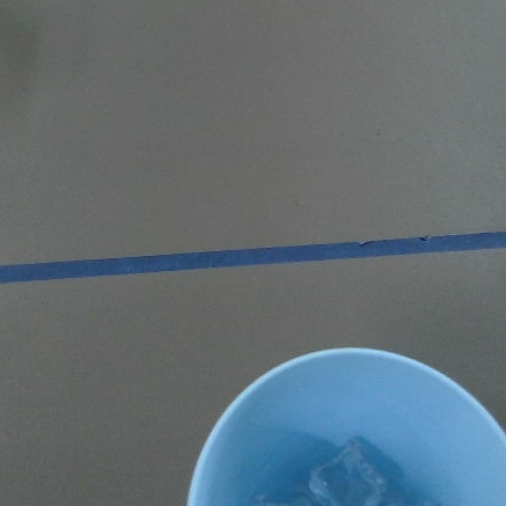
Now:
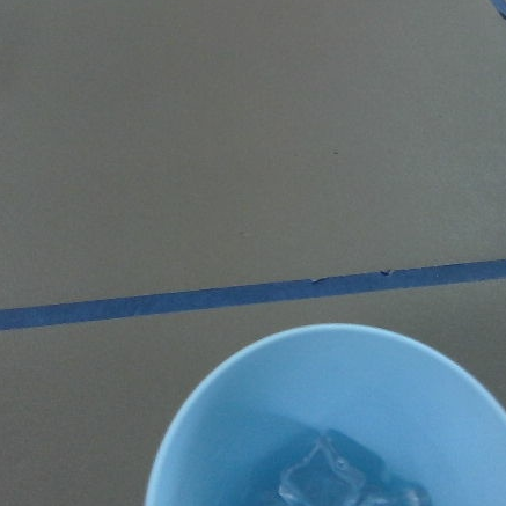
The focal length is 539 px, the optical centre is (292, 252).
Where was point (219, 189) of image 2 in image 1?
[275, 162]
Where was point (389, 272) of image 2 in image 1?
[427, 238]
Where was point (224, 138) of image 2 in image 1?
[277, 118]
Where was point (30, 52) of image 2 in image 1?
[99, 36]
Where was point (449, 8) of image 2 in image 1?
[480, 4]
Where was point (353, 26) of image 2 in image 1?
[392, 18]
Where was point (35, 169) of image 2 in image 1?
[112, 141]
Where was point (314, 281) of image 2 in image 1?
[361, 244]
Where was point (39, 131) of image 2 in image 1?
[113, 107]
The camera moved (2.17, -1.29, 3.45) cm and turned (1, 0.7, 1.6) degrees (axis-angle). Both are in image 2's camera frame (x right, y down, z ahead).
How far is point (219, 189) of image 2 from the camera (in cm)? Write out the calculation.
Same point in image 1: (275, 162)
Lens distortion: small
Without the rotation = (275, 162) rotated by (-1, -0.7, -1.6) degrees = (266, 172)
Parallax in x = 266 - 219 = 47 px
Pixels from centre = 266 - 292 = -26 px
Depth = (focal length · move right - pixels from centre · move ahead) / parallax = (539 · 2.17 - (-26) · 3.45) / 47 = (1169.63 - (-89.7)) / 47 = 1259.33 / 47 = 26.8 cm
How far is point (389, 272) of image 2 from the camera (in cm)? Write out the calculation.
Same point in image 1: (427, 238)
Lens distortion: small
Without the rotation = (427, 238) rotated by (-1, -0.7, -1.6) degrees = (420, 244)
Parallax in x = 420 - 389 = 31 px
Pixels from centre = 420 - 292 = 128 px
Depth = (focal length · move right - pixels from centre · move ahead) / parallax = (539 · 2.17 - 128 · 3.45) / 31 = (1169.63 - 441.6) / 31 = 728.03 / 31 = 23.5 cm
